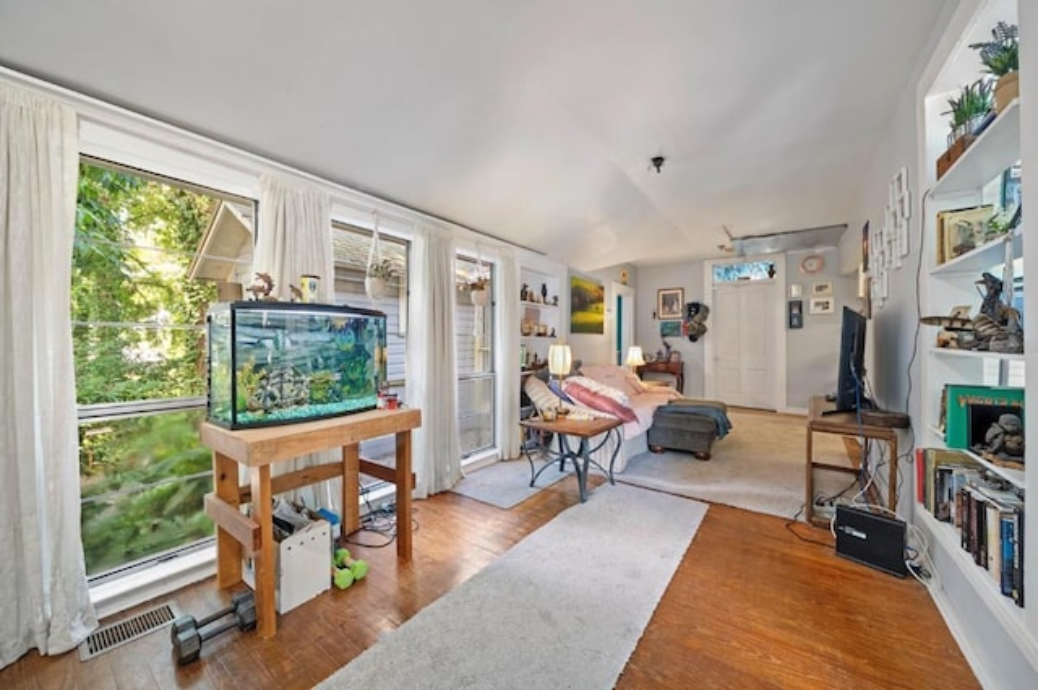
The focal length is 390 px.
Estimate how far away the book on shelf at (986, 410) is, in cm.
154.3
